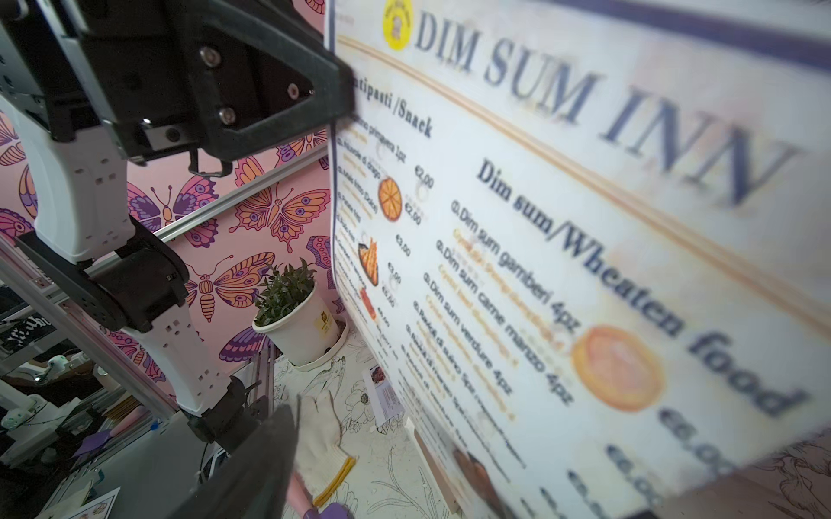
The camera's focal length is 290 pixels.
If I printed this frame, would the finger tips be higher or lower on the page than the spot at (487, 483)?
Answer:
higher
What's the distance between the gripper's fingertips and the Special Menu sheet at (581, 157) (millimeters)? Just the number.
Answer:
85
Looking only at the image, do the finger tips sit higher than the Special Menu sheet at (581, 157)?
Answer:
no
